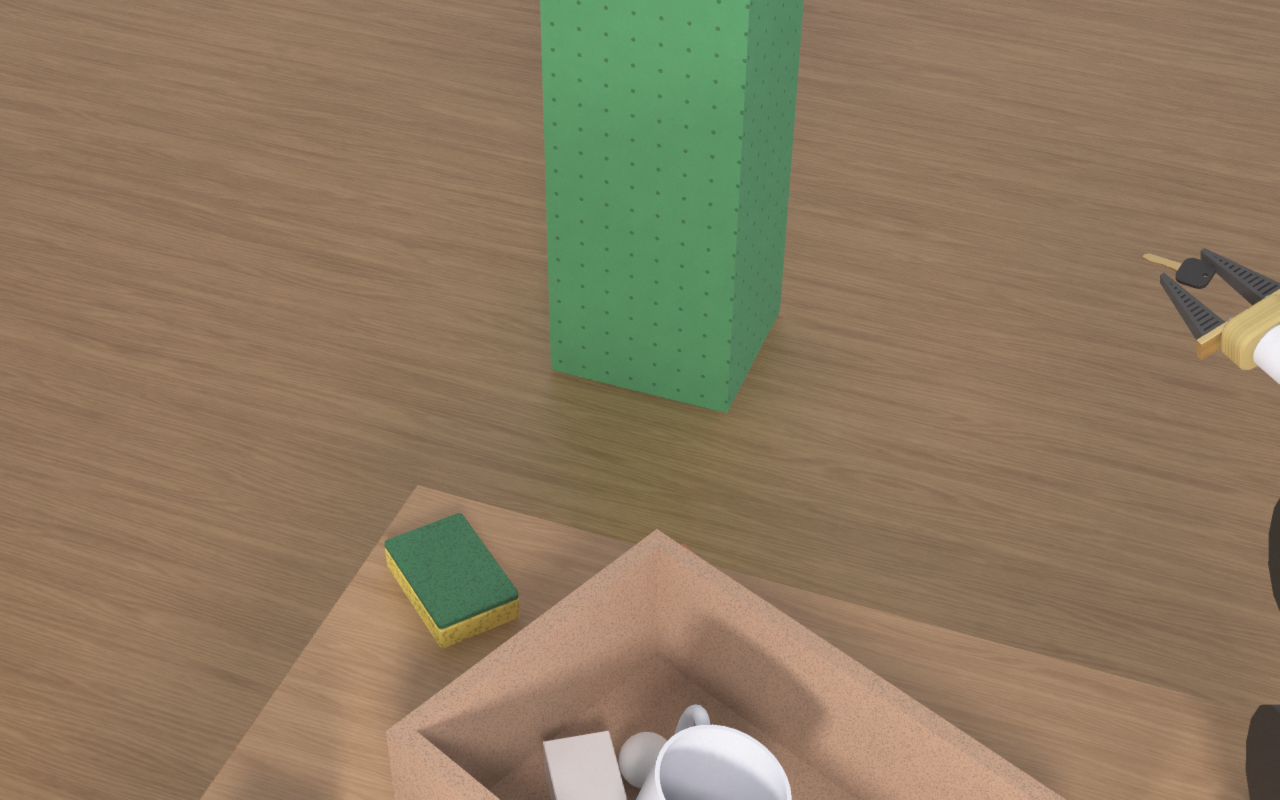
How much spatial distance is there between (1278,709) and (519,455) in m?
1.61

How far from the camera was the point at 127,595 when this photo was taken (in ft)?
7.81

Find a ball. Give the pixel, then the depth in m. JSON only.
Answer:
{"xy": [639, 756], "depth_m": 1.231}

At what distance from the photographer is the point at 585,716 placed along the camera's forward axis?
1304 millimetres

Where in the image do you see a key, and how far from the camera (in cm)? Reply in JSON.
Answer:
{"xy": [1187, 270], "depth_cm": 141.0}

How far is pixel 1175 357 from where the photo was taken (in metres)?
2.80

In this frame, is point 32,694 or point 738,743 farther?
point 32,694

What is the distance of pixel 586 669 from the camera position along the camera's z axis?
1.28 m

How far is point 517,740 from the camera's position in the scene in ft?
4.10

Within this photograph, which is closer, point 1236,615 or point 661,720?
point 661,720

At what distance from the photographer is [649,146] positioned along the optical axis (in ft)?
7.95

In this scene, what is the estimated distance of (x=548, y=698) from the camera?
4.120 feet

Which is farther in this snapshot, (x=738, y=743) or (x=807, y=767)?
(x=807, y=767)

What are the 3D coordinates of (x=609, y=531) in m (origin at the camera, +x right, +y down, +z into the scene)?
(-0.043, 0.186, 2.483)

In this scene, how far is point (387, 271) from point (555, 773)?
1.83m

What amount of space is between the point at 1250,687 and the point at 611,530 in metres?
0.88

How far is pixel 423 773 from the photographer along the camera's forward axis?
3.718ft

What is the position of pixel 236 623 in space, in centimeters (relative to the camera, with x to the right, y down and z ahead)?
(-53.8, 29.8, 234.3)

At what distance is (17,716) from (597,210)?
1.04 metres
